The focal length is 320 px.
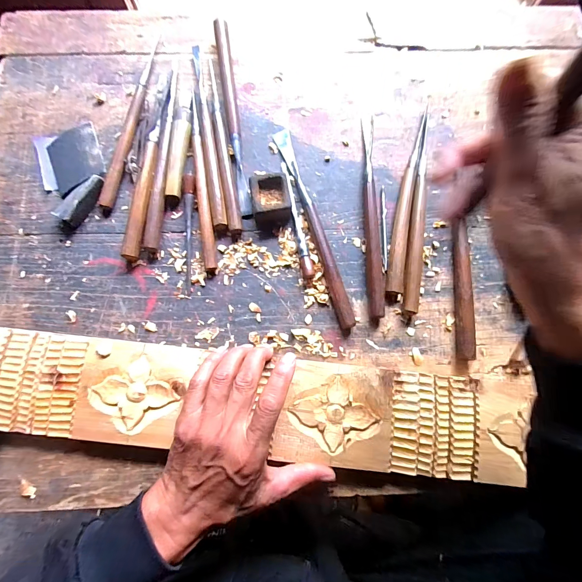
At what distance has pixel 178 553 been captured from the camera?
0.895 feet

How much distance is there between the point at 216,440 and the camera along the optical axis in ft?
0.890

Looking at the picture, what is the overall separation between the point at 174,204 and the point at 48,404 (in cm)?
25.7

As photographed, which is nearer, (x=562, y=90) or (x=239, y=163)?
(x=562, y=90)

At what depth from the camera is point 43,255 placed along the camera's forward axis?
38.3 cm

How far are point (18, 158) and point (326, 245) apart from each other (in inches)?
15.81

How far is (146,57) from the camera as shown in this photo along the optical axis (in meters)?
0.427

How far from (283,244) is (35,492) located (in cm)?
37.2

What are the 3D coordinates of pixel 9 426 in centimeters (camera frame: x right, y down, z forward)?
(-28.2, 13.5, 32.2)

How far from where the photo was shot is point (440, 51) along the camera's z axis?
439 millimetres

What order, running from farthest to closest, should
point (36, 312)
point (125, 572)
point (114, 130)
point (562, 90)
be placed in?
point (114, 130) > point (36, 312) > point (125, 572) > point (562, 90)

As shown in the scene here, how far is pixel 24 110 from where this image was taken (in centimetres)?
41.4

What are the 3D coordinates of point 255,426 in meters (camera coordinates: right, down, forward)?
(-0.030, 0.115, 0.273)

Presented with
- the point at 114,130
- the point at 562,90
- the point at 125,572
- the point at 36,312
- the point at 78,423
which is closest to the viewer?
the point at 562,90

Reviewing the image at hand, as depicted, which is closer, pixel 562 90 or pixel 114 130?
pixel 562 90

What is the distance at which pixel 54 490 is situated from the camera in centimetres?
33.4

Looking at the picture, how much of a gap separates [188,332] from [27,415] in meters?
0.172

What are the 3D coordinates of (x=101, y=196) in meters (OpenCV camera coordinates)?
(-0.227, -0.114, 0.386)

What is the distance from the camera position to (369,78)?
43.1 cm

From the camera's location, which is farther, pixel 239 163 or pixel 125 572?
pixel 239 163

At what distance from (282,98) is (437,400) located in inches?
16.18

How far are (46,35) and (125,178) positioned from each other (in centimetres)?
25.0

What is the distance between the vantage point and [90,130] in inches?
15.72
